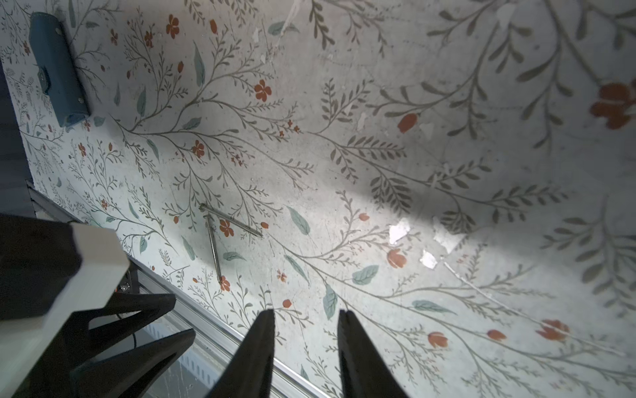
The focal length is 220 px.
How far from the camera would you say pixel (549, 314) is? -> about 0.118 meters
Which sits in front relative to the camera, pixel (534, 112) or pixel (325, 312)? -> pixel (534, 112)
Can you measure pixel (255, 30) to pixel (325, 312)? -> about 0.207 meters
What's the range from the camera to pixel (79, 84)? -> about 0.277 meters
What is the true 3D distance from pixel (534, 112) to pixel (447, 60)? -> about 0.045 meters
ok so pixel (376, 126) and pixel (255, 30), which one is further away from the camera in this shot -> pixel (255, 30)
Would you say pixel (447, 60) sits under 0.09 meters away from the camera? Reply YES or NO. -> NO
